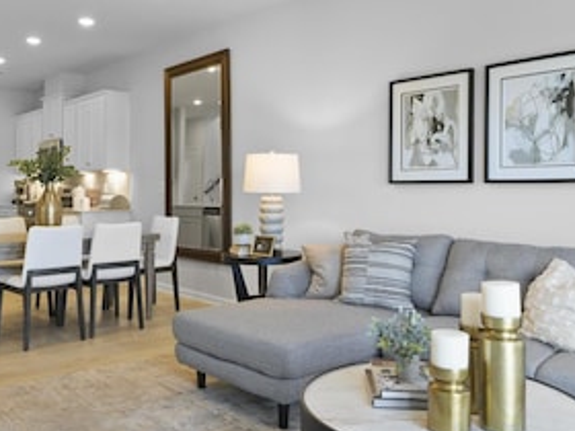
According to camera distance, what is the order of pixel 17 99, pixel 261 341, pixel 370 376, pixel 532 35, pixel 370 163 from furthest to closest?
1. pixel 17 99
2. pixel 370 163
3. pixel 532 35
4. pixel 261 341
5. pixel 370 376

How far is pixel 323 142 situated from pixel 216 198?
4.89 feet

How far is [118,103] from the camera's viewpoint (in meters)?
7.16

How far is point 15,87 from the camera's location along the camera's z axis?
29.9 feet

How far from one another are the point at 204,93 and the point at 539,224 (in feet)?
11.7

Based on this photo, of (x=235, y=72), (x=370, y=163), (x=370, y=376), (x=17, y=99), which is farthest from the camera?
(x=17, y=99)

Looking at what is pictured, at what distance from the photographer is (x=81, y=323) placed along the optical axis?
15.2ft

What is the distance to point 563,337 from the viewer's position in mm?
2850

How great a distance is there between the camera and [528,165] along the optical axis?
3751 millimetres

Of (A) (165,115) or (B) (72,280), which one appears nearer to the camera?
(B) (72,280)

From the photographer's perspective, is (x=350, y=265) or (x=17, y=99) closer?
(x=350, y=265)

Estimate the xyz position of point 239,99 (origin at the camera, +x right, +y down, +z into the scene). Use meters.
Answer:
(-0.46, -1.08, 5.73)

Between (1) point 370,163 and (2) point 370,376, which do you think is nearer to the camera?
(2) point 370,376

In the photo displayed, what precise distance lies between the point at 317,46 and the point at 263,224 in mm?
1505

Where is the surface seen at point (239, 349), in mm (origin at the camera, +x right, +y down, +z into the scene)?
(-252, 680, 3201)

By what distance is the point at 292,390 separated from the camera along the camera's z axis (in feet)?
9.86

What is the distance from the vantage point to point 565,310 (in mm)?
2902

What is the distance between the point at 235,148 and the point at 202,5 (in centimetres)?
134

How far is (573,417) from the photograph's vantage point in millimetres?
1993

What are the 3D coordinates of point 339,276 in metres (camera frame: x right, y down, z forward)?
(0.32, 0.38, 4.01)

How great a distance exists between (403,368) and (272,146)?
3.46 m

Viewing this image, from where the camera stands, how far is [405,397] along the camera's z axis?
80.9 inches

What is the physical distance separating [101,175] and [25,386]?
455cm
